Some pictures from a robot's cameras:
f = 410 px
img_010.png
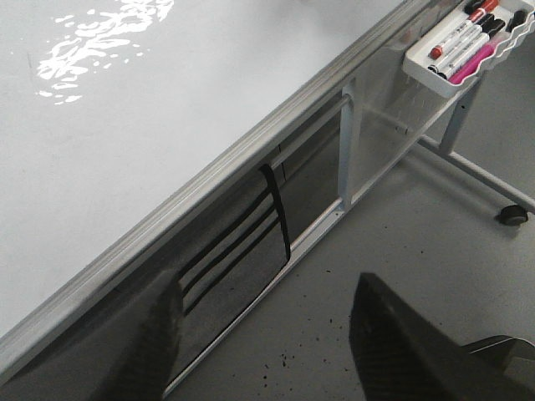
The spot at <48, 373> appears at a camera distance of 6.5 centimeters.
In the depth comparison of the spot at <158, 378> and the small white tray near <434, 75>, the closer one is the spot at <158, 378>.
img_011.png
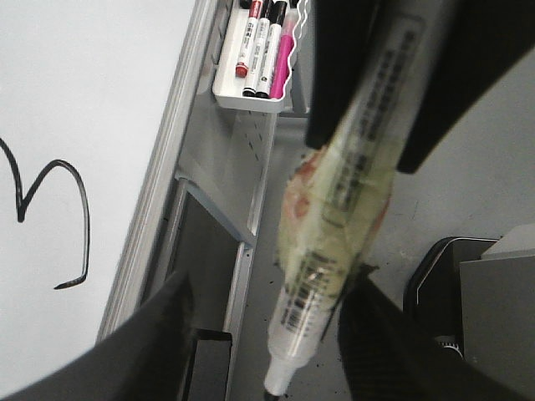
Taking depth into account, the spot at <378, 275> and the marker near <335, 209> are 101.4 centimeters apart.
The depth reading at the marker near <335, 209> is 9.0 centimeters.
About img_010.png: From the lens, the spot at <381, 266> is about 111.9 centimeters away.
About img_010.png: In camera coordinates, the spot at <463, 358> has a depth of 7.5 centimeters.
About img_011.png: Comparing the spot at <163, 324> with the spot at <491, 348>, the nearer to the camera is the spot at <163, 324>.
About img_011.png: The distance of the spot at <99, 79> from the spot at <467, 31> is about 24.4 centimeters.
